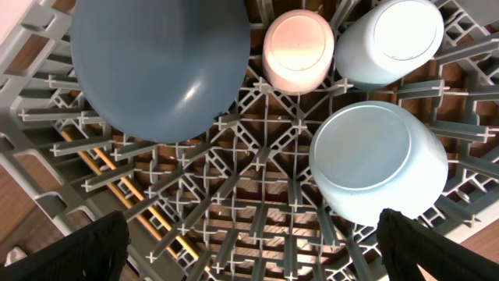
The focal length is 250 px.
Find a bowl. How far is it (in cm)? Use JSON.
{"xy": [161, 49], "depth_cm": 21.8}
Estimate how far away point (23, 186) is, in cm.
28.2
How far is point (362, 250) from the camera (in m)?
0.316
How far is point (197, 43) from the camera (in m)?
0.211
